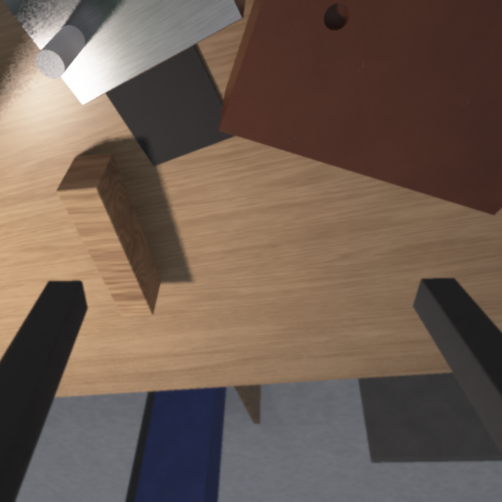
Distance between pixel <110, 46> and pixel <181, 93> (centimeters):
7.1
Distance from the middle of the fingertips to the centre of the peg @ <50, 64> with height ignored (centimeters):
10.0
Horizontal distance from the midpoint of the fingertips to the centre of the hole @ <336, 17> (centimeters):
4.2
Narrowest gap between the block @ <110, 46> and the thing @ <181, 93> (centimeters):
0.6
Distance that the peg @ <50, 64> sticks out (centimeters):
3.3
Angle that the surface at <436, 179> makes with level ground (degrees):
0
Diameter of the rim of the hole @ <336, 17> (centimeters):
1.2
